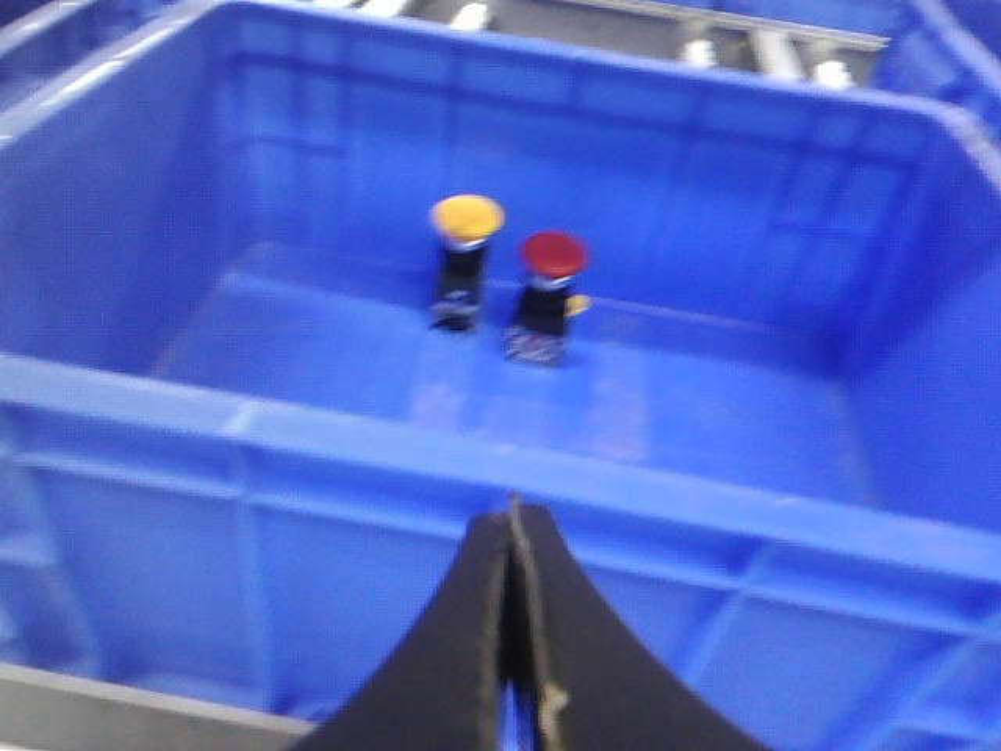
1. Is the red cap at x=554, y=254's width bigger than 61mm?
Nope
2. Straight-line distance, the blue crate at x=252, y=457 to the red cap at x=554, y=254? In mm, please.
Around 262mm
